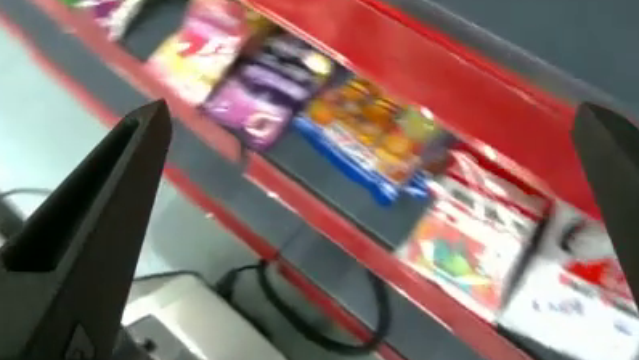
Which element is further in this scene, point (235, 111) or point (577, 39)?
point (235, 111)

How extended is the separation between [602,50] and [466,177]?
1.262 feet

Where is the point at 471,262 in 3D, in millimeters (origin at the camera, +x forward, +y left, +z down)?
(575, -163, 89)

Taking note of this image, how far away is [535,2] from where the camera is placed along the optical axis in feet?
0.737

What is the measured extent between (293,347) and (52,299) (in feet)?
3.205

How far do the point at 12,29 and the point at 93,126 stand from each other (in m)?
0.343

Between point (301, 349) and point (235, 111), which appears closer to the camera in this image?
point (235, 111)

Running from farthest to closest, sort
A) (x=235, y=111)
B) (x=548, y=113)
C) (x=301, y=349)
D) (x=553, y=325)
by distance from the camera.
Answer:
(x=301, y=349)
(x=235, y=111)
(x=553, y=325)
(x=548, y=113)

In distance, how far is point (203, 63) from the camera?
717 millimetres

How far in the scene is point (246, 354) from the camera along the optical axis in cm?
86.7

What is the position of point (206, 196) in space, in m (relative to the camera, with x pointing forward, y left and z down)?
(1.084, 0.231, 0.034)

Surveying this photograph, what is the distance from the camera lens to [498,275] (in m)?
0.567

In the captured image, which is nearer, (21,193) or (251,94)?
(251,94)

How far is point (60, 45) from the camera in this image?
1.262 meters

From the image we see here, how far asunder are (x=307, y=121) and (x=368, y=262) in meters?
0.186

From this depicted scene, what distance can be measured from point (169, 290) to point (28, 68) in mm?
819

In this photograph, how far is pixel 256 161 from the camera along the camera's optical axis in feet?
2.223

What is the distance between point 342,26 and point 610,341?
456 millimetres

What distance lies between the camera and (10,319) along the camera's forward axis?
0.235ft

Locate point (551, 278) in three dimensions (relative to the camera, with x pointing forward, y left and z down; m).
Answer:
(0.549, -0.238, 0.101)

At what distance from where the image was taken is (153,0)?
2.576 ft

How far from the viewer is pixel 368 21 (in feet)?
0.790

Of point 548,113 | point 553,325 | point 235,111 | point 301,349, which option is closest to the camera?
point 548,113
